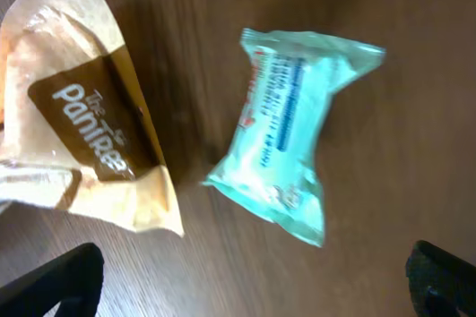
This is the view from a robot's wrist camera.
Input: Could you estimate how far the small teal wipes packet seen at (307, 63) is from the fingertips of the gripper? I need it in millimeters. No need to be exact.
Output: 101 mm
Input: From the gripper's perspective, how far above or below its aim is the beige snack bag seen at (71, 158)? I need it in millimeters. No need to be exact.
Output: 7 mm up
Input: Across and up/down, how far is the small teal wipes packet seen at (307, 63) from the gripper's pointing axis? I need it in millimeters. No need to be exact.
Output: 22 mm right, 49 mm up
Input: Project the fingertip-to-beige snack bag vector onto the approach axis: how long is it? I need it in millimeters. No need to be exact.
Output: 58 mm
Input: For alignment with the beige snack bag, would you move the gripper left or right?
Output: Left
